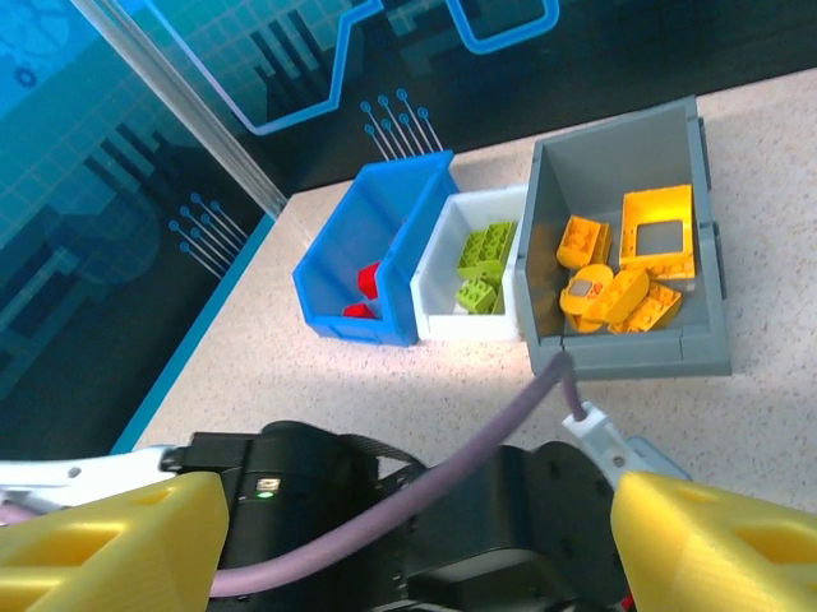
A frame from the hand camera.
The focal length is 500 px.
Given a 8 cm finger opening, is the lime green lego at (475, 296) narrow enough? Answer yes or no. -> Yes
To move the blue bin at (384, 219) onto the spot where the lime green lego at (475, 296) is, which way and how far in camera left/right, up/down and forward/back? -> Right 10.8 cm, then down 11.8 cm, then back 19.6 cm
